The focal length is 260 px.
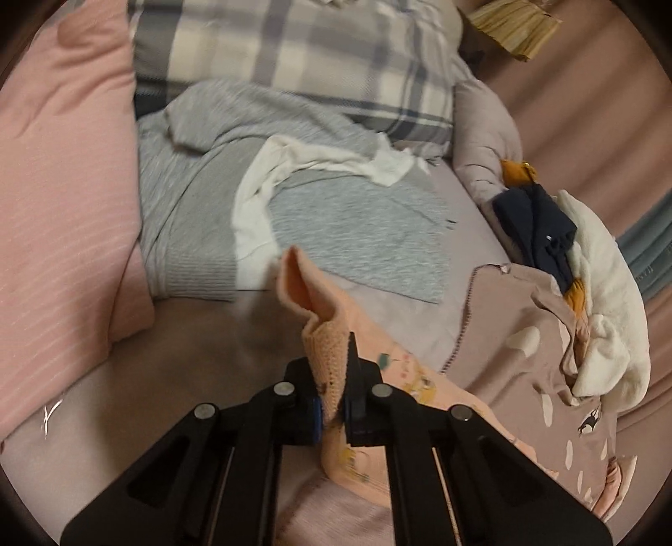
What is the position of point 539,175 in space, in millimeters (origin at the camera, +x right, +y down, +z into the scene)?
(925, -453, 840)

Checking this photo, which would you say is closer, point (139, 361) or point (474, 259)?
point (139, 361)

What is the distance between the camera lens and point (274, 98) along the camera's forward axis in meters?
0.146

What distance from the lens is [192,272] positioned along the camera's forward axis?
11.0 centimetres

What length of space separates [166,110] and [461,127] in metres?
0.529

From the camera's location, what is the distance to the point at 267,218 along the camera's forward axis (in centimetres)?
14.8

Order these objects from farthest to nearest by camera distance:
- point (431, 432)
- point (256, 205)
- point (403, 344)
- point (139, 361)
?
point (403, 344), point (256, 205), point (139, 361), point (431, 432)

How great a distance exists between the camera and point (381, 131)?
0.779 feet

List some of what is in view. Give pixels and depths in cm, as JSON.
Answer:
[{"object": "grey garment", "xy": [336, 235], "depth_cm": 17.8}]

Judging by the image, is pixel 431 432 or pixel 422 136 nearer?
pixel 431 432

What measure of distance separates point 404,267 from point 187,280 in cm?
15.7

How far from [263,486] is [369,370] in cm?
5.9

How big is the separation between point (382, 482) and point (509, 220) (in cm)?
47.1

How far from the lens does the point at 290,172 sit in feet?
0.552

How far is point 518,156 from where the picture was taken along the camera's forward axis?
48.9 cm

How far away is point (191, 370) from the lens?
0.096 m

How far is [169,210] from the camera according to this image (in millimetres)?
106

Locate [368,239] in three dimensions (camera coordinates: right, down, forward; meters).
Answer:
(0.024, -0.027, 0.193)
